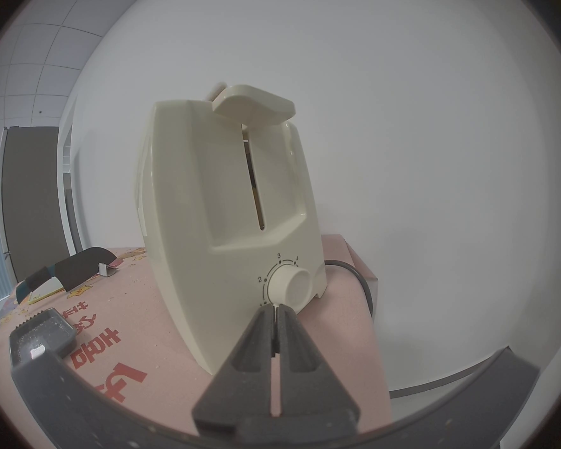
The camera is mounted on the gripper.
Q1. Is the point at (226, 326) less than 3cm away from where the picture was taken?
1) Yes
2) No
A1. 2) No

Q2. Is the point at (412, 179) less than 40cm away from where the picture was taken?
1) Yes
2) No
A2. 1) Yes

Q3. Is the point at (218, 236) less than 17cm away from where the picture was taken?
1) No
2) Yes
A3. 2) Yes

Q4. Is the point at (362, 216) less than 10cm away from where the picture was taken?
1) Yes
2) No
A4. 2) No

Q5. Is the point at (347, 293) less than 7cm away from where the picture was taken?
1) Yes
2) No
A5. 2) No

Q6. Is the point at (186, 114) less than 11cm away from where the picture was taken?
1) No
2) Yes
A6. 2) Yes

